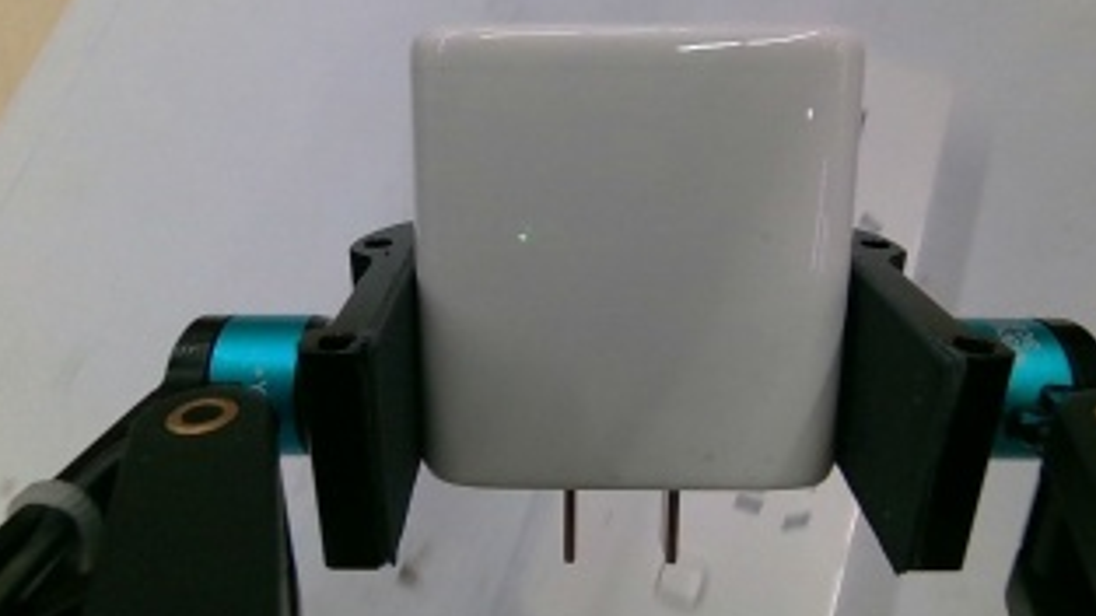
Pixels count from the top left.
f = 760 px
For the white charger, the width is 4.8 cm.
